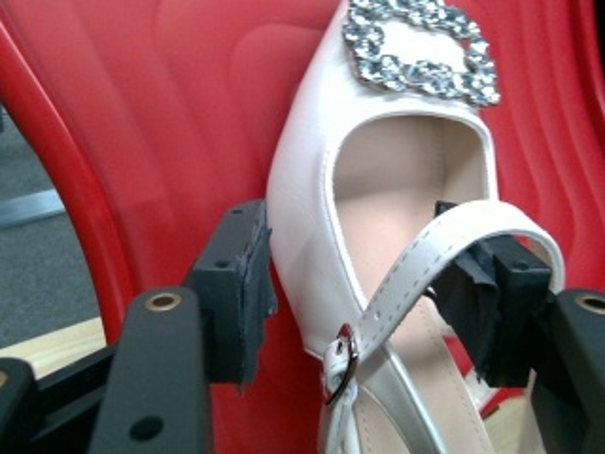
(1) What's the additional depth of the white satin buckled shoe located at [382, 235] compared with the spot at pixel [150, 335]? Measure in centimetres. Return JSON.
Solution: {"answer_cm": 9.0}
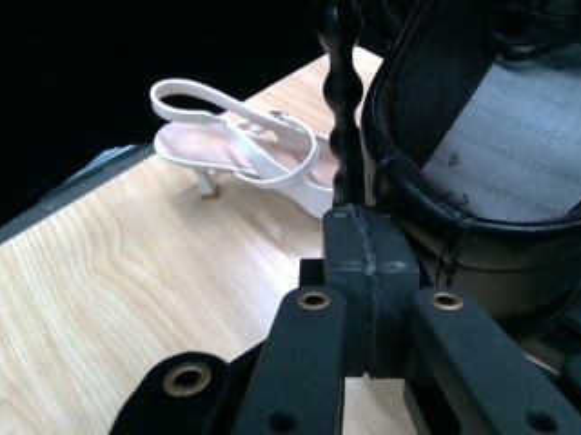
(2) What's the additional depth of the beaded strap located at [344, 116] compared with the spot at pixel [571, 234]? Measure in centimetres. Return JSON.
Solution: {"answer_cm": 8.2}
